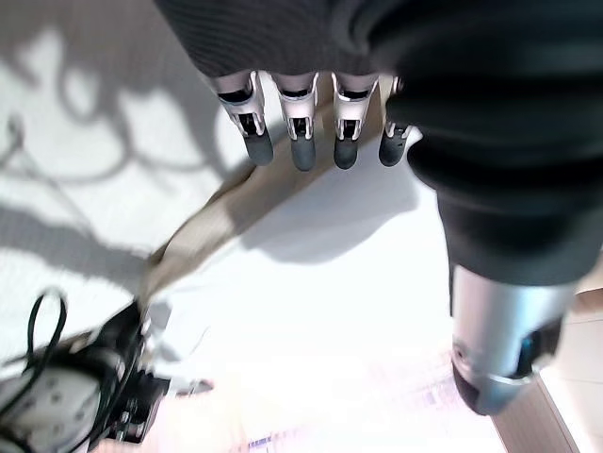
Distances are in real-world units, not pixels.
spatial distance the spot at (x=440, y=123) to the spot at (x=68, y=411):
0.305 meters
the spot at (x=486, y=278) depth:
0.068 meters
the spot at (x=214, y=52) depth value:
0.071 meters
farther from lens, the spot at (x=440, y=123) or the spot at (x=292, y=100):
The spot at (x=292, y=100)
